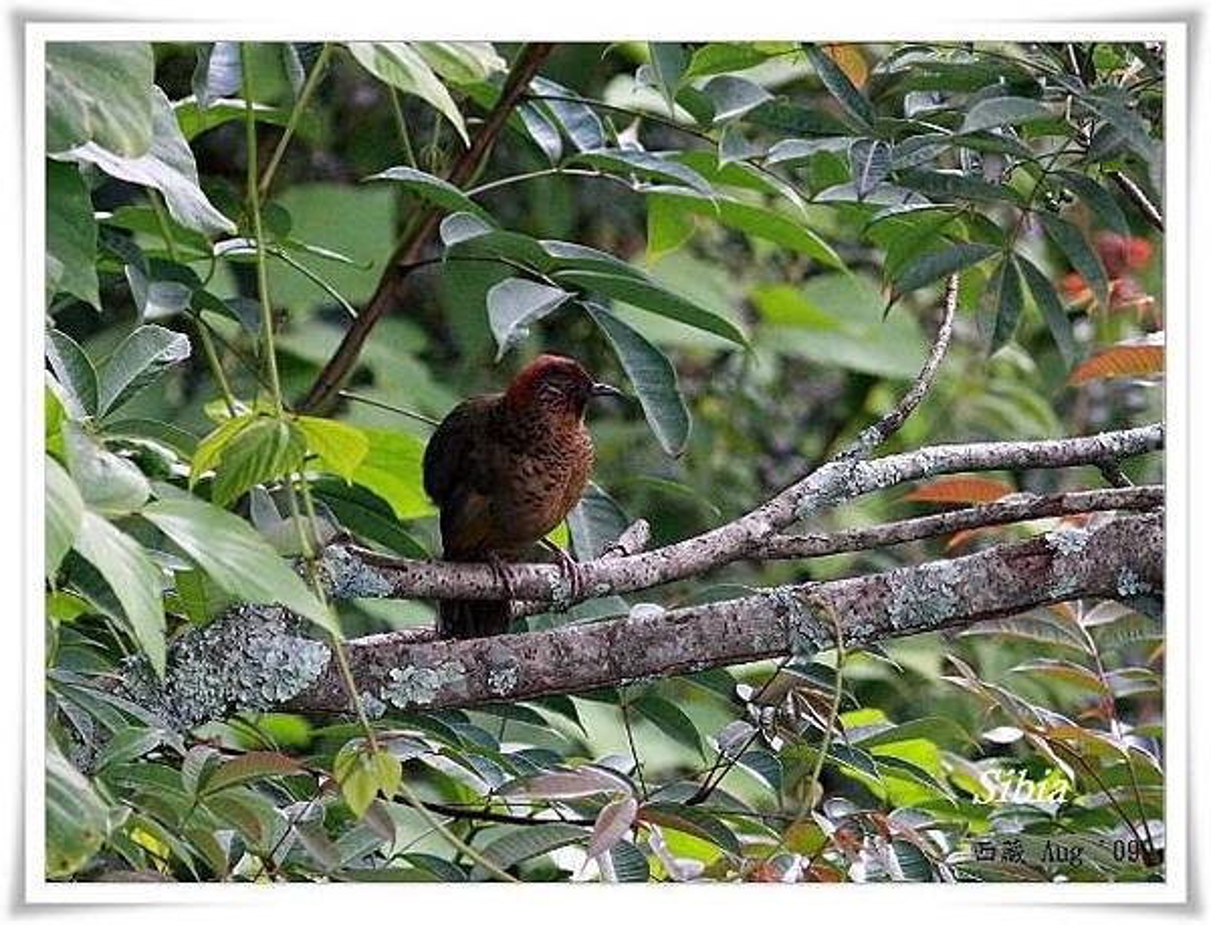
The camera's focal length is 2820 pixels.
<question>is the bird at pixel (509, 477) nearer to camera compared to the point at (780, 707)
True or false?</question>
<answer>False</answer>
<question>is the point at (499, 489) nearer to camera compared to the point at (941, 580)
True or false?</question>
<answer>False</answer>
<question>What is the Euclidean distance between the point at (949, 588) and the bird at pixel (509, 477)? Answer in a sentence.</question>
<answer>Between the point at (949, 588) and the bird at pixel (509, 477), the distance is 0.40m.</answer>
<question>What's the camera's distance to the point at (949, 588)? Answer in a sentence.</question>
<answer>The distance from the camera to the point at (949, 588) is 1.57m.</answer>
